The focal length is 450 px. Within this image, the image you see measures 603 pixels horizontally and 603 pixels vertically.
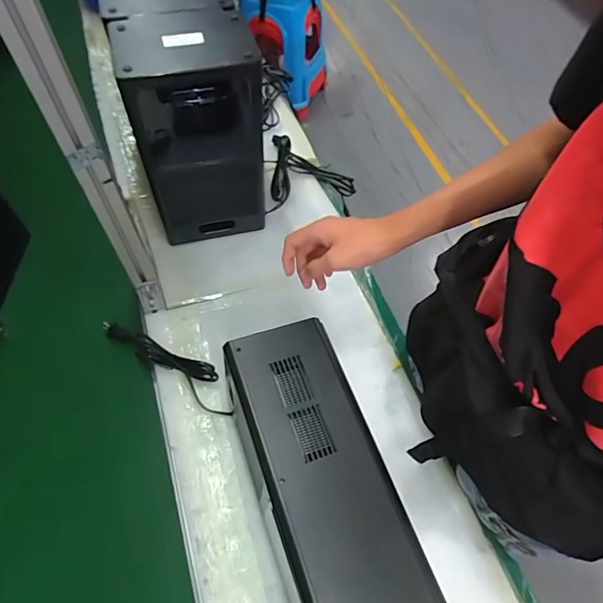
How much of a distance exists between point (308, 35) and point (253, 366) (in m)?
1.932

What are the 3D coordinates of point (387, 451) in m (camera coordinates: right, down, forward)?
(0.138, 0.241, 0.723)

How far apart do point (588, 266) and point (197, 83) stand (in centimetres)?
53.1

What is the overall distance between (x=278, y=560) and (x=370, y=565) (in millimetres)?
214

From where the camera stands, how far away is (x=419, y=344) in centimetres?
56.4

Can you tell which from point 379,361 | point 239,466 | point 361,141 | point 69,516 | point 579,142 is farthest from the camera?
point 361,141

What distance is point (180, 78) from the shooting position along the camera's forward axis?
0.592 meters

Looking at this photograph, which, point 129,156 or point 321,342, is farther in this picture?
point 129,156

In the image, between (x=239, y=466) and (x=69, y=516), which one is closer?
(x=239, y=466)

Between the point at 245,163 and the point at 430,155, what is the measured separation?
178.4 cm

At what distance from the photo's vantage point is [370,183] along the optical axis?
2.101 metres

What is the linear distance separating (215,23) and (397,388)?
627 mm

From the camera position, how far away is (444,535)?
2.151 ft

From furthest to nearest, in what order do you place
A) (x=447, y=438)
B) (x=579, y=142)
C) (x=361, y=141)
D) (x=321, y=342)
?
(x=361, y=141), (x=321, y=342), (x=447, y=438), (x=579, y=142)

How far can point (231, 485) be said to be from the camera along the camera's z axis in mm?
667

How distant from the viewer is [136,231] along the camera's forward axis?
2.324 ft

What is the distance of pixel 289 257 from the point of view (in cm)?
54.8

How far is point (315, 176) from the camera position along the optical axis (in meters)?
0.994

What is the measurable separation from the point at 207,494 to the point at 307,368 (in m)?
0.263

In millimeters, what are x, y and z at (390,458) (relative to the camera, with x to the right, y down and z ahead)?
(142, 251, 716)

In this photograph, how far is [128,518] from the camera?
3.754 feet

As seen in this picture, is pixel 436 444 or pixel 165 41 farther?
pixel 165 41

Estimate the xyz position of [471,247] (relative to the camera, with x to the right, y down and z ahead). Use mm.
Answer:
(221, -70, 585)
